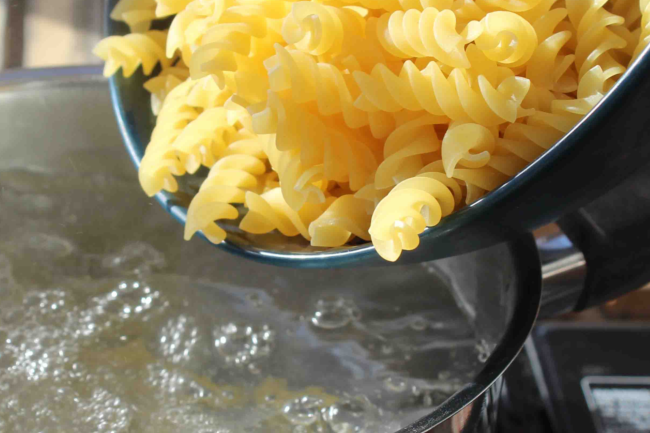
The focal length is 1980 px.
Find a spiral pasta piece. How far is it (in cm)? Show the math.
Pixel: (441, 94)
Opposite edges: (355, 81), (522, 102)
Apparent size = √((522 - 355)² + (102 - 81)²) = 168 px
Physical size ≈ 3.5 cm
Depth = focal length × physical size / apparent size = 1980 × 3.5 / 168 = 41.2 cm
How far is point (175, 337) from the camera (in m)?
0.485
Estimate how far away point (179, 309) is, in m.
0.495
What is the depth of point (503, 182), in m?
0.416
